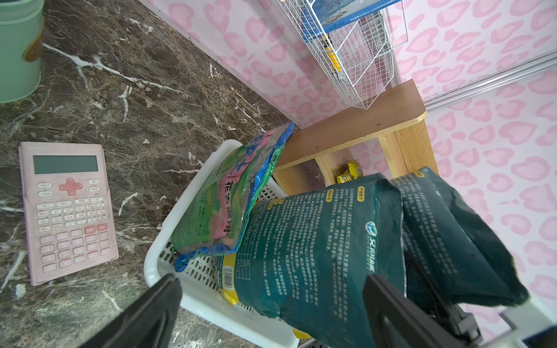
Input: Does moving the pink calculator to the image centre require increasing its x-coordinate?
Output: Yes.
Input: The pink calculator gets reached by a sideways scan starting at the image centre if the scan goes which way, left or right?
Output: Left.
